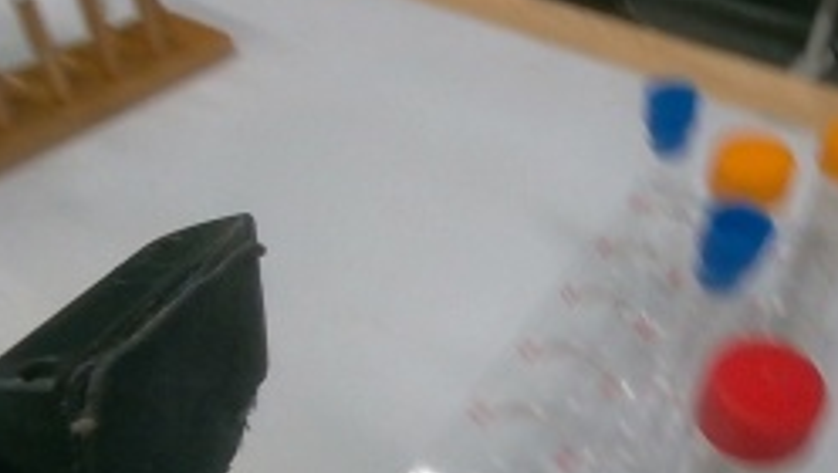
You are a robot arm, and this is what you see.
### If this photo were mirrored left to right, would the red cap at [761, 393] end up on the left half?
Yes

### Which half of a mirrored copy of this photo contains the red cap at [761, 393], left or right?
Left

